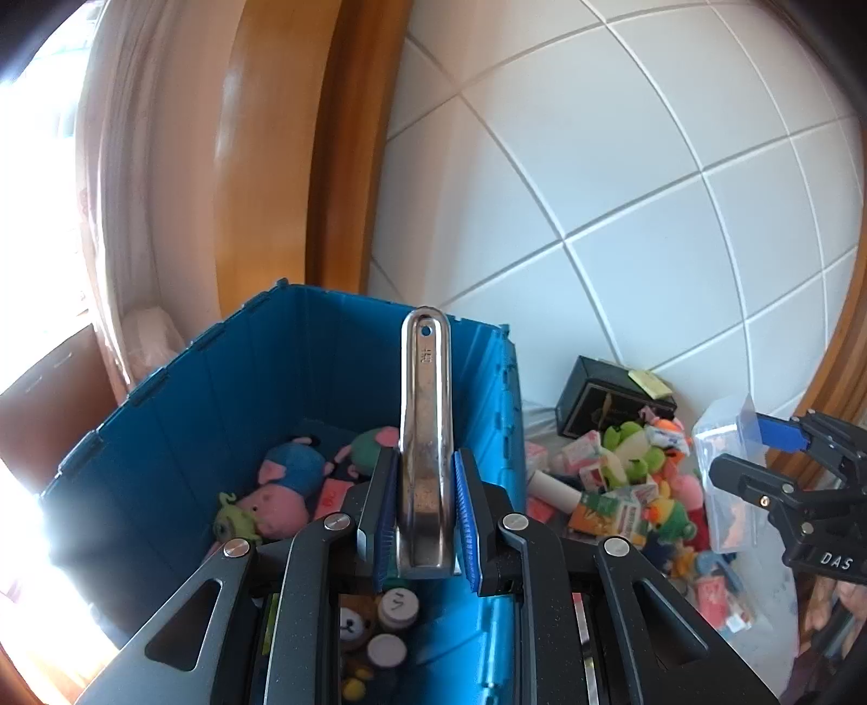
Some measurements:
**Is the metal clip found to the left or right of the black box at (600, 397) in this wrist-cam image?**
left

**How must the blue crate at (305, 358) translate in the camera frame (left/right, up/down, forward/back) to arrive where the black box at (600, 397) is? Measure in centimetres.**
63.7 to the right, 8.6 down, 8.6 forward

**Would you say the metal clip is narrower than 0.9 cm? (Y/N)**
N.

